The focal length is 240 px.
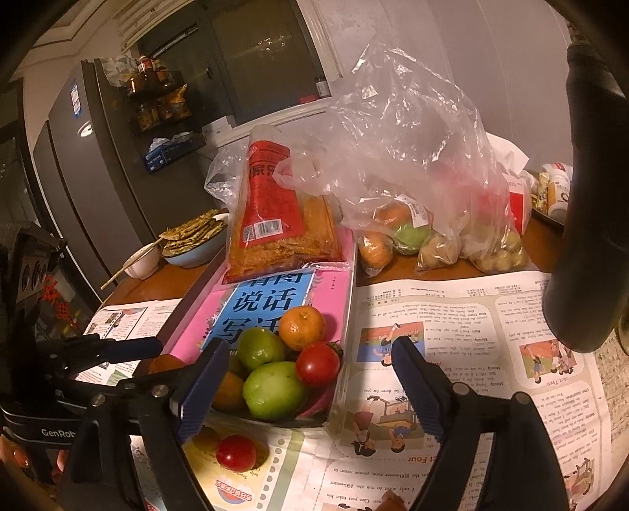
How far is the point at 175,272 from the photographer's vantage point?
481mm

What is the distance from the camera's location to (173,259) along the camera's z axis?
1.423ft

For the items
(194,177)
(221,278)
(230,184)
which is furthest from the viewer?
(194,177)

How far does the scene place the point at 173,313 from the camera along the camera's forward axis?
0.279 metres

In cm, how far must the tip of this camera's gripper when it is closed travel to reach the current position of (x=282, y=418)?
7.0

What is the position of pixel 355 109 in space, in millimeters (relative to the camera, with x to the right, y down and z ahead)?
(50, -191, 229)

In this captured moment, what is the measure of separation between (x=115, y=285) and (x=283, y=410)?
146.7 cm

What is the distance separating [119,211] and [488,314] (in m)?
1.176

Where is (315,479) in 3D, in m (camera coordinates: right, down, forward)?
(0.002, 0.146, 0.127)

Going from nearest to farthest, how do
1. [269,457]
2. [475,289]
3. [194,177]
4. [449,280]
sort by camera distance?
1. [269,457]
2. [475,289]
3. [449,280]
4. [194,177]

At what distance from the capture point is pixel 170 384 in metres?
0.073

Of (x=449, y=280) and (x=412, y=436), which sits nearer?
(x=412, y=436)

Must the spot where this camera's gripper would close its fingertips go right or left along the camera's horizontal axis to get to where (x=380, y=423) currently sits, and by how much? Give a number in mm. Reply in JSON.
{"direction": "right", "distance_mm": 50}

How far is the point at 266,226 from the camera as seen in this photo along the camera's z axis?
1.011 ft

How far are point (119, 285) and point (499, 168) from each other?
0.858 m

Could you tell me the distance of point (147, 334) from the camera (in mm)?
321

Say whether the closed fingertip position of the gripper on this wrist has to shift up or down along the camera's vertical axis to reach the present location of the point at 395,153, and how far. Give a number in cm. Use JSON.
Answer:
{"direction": "up", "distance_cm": 15.3}

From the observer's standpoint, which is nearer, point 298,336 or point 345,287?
point 298,336

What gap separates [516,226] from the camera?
0.839ft

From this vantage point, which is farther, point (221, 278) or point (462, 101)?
point (221, 278)

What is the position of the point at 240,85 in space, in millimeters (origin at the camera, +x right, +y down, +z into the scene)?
(-416, -1101, 1035)

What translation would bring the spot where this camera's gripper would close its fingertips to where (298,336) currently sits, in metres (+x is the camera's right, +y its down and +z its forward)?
(-0.012, 0.015, 0.069)

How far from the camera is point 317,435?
15.2cm

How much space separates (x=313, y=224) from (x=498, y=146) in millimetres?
317

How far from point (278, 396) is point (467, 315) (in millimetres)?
189

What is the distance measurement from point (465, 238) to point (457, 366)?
14.1 cm

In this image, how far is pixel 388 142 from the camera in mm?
206
